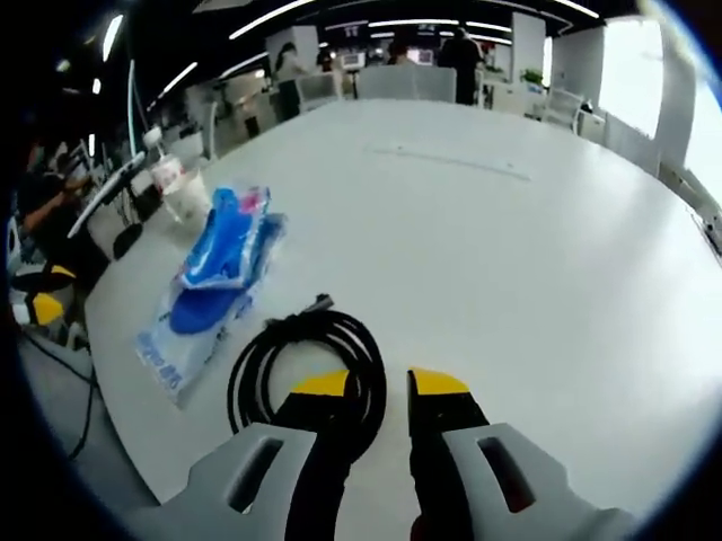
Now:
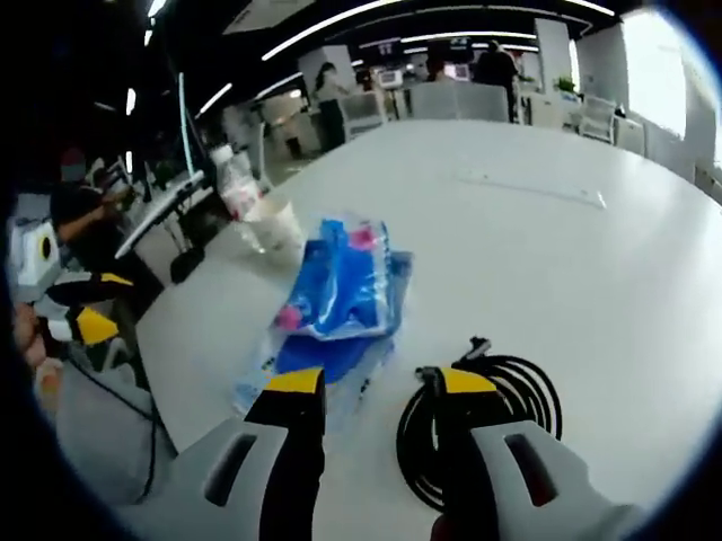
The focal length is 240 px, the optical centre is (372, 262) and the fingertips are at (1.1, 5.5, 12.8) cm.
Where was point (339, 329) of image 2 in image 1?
[205, 280]
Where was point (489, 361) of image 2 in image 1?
[325, 317]
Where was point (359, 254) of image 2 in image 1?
[243, 217]
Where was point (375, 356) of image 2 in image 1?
[233, 308]
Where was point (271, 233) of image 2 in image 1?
[181, 203]
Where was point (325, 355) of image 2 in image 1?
[202, 307]
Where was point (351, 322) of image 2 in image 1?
[219, 276]
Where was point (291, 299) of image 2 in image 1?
[187, 260]
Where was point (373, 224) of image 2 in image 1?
[260, 191]
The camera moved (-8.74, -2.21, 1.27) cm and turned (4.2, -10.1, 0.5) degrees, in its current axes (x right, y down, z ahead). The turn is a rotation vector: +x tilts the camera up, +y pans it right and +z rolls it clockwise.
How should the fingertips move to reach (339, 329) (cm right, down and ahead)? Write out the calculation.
Same point in image 1: (205, 280)
Lens distortion: too large to triangulate
Estimated depth ≈ 18.2 cm
Right of the camera ≈ -2.6 cm
Down from the camera ≈ 5.3 cm
Offset = (right, down, depth) − fingertips = (-2.6, 5.3, 18.2) − (1.1, 5.5, 12.8) = (-3.7, -0.2, 5.4) cm
Is that point where the fingertips would close? no
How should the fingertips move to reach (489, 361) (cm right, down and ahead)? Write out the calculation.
Same point in image 1: (325, 317)
Lens distortion: too large to triangulate
Estimated depth ≈ 14.6 cm
Right of the camera ≈ 8.3 cm
Down from the camera ≈ 7.0 cm
Offset = (right, down, depth) − fingertips = (8.3, 7.0, 14.6) − (1.1, 5.5, 12.8) = (7.2, 1.5, 1.8) cm
Is that point where the fingertips would close? no
